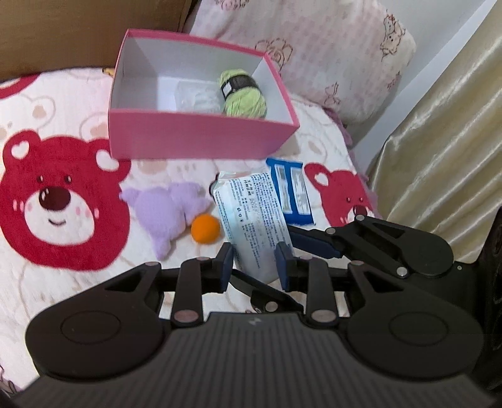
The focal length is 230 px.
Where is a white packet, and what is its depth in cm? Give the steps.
Position in the image: (251, 216)
Opposite edges: (237, 173), (273, 281)
Size in the image = sqrt((273 - 237)**2 + (281 - 173)**2) = 114 px
Actual size ~ 8.0 cm
Depth = focal length * actual size / size in the image = 230 * 8.0 / 114 = 16.1 cm
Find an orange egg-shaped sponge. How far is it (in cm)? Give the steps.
Position in the image: (204, 225)
Opposite edges: (205, 213), (205, 243)
Size in the image = 243 - 213 = 30 px
Actual size ~ 4.1 cm
Depth = focal length * actual size / size in the image = 230 * 4.1 / 30 = 31.4 cm
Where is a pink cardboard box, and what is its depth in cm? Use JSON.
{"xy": [145, 125], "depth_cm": 26.7}
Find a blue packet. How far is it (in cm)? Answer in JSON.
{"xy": [288, 180], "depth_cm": 43.1}
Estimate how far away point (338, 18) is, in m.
0.40
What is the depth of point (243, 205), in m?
0.16
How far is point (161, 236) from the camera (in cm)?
28.2
